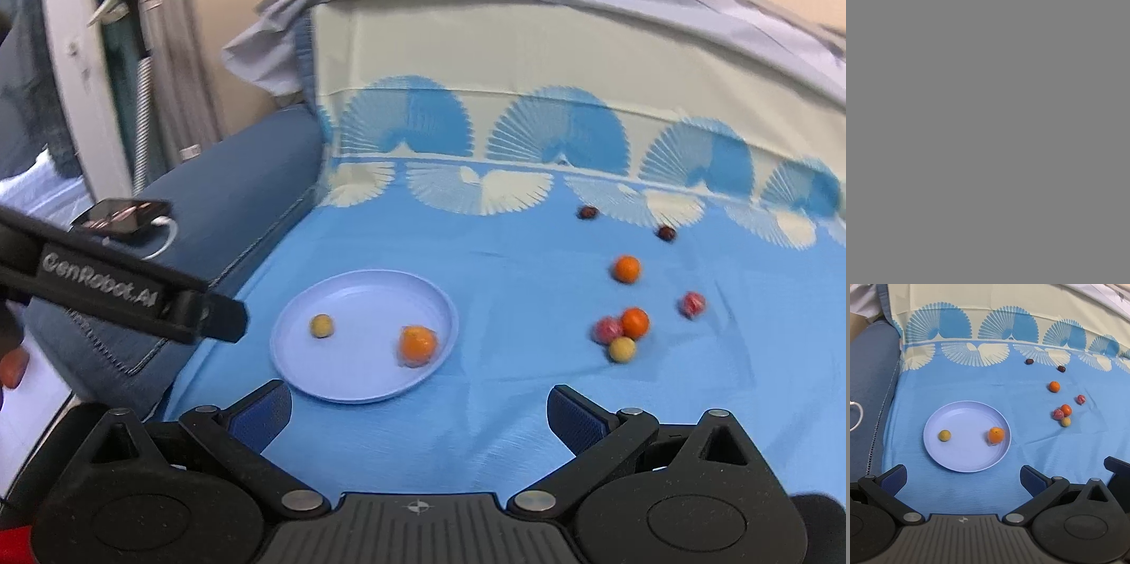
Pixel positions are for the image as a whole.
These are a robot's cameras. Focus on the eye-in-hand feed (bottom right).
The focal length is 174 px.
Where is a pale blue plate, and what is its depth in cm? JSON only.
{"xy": [967, 462], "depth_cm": 36.6}
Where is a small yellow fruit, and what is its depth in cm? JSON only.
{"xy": [944, 435], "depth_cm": 39.1}
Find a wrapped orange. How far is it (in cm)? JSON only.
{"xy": [996, 434], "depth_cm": 37.5}
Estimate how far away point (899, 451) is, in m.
0.381
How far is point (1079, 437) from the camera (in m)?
0.389
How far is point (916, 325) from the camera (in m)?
0.576
